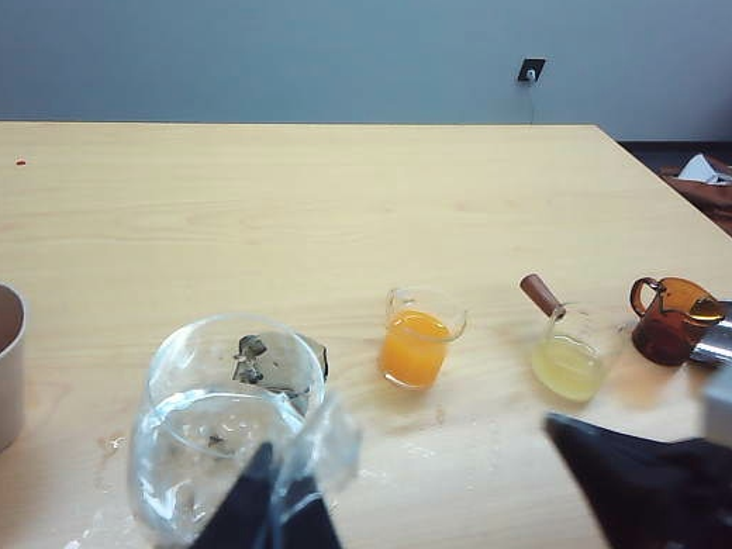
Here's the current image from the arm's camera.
gripper opening for the orange juice at pixel [411, 355]: 4.6 centimetres
